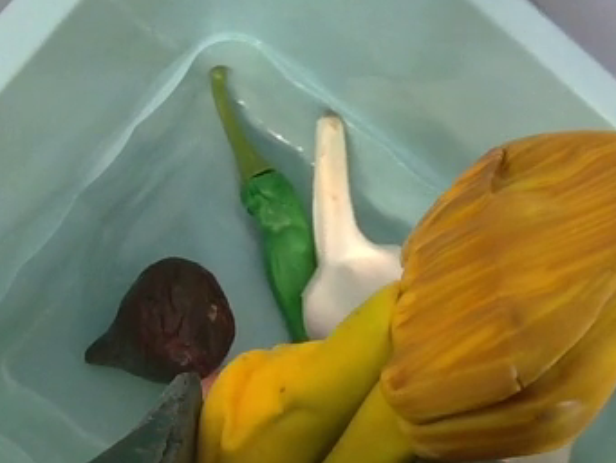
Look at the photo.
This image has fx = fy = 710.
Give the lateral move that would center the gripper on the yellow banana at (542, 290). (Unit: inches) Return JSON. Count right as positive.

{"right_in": 1.2}

